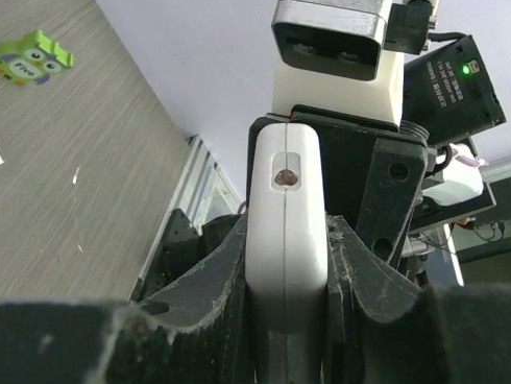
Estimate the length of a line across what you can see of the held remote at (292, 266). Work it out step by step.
Actual span ~ 1.6 cm
Endpoints: (245, 265), (327, 268)
Span in the image = sqrt((327 - 245)**2 + (268 - 265)**2) = 82 px
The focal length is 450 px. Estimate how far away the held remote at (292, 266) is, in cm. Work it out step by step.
Depth = focal length * actual span / span in the image = 450 * 1.6 / 82 = 8.8 cm
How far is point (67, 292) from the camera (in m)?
0.48
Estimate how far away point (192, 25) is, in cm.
77.4
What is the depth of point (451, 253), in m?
1.09
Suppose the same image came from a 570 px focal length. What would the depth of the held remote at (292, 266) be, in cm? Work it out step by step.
Depth = focal length * actual span / span in the image = 570 * 1.6 / 82 = 11.1 cm
